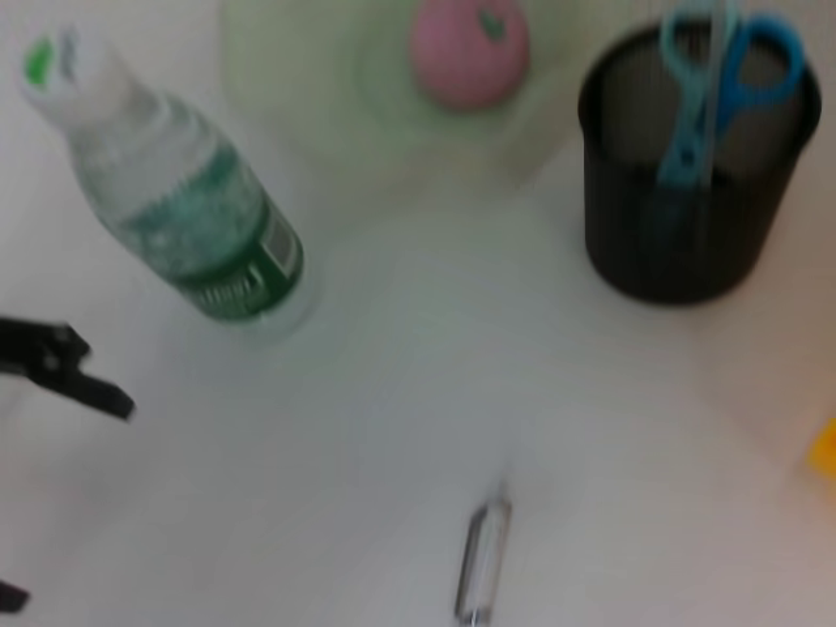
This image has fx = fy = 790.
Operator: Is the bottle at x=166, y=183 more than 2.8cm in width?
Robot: yes
